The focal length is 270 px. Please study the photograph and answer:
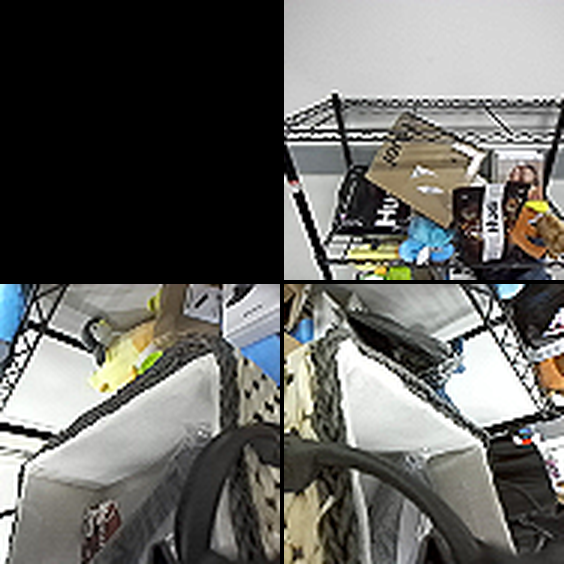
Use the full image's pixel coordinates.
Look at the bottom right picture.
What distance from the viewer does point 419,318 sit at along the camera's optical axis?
30.95 inches

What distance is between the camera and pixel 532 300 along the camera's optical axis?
1.133 ft

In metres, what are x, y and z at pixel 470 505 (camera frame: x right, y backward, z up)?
(0.074, -0.440, -0.133)

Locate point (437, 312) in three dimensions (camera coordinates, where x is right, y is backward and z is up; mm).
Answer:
(36, -776, 318)

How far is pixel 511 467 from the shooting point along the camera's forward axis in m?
1.54

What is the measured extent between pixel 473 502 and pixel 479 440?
102 mm

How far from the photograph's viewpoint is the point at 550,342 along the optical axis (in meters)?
0.38

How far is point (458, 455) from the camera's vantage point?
1.482ft

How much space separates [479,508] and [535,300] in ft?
1.00

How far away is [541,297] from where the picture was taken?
0.34m

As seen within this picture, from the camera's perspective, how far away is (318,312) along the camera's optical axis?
1.726 feet

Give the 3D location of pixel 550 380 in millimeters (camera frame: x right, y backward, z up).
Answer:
(238, -535, 82)

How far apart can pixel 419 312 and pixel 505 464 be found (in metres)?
1.09

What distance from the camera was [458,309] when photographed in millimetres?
784

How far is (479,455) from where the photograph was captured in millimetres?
447

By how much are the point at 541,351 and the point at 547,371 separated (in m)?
0.15
